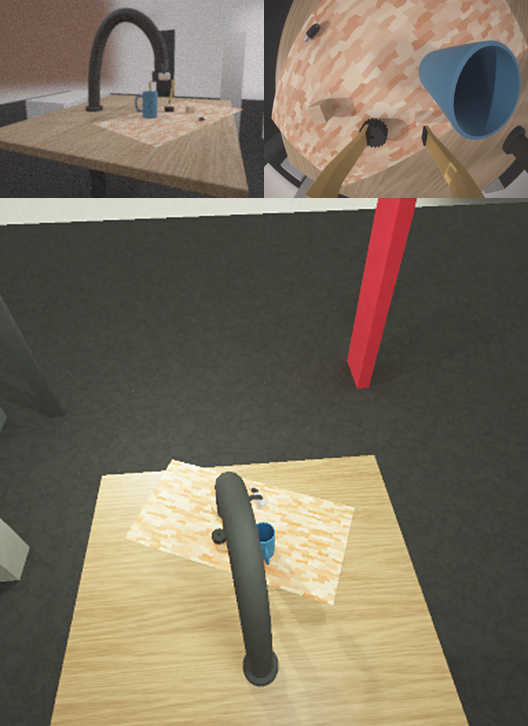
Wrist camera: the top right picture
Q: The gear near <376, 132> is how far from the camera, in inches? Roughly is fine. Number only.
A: 7
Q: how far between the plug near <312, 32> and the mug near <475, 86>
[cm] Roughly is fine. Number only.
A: 24
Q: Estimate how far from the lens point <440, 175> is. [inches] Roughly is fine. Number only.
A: 9
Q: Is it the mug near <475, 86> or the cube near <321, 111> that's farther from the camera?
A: cube
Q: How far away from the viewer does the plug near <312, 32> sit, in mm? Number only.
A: 129
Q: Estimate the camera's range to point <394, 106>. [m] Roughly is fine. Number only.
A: 0.18
